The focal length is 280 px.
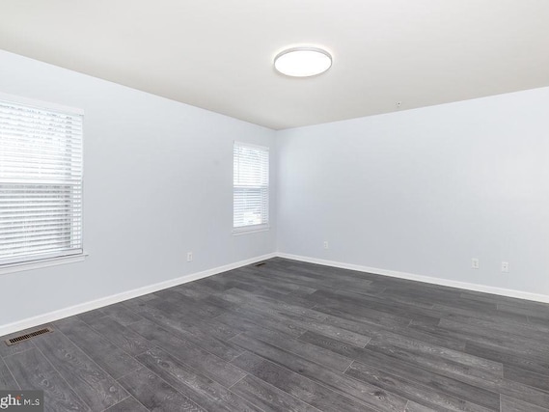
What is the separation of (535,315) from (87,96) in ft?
16.5

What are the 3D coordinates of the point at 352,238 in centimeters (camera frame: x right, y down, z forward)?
(127, 53, 443)

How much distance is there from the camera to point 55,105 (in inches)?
106

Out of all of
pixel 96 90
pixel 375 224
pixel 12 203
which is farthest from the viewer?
pixel 375 224

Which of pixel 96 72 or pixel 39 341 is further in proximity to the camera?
pixel 96 72

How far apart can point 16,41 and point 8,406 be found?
2602 millimetres

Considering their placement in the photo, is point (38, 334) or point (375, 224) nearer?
point (38, 334)

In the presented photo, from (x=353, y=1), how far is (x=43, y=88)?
2785 mm

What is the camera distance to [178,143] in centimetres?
374

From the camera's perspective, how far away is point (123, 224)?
10.5 feet

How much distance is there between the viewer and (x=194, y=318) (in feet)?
8.95

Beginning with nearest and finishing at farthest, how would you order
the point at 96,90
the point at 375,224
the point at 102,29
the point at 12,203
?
1. the point at 102,29
2. the point at 12,203
3. the point at 96,90
4. the point at 375,224

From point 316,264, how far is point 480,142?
2.93 metres

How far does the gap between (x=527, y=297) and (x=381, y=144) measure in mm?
2585

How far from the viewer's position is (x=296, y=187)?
16.7ft

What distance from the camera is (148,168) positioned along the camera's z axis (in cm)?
341

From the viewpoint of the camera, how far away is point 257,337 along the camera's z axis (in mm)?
2371

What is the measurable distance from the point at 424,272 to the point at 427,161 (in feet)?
5.04

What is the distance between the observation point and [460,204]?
3.49 meters

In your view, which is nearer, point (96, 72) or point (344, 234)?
point (96, 72)

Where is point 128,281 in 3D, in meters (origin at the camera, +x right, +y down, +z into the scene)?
(-1.66, 0.87, 3.27)

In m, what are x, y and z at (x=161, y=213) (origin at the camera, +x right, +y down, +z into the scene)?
(-1.41, 0.10, 3.56)

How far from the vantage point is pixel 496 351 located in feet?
6.83
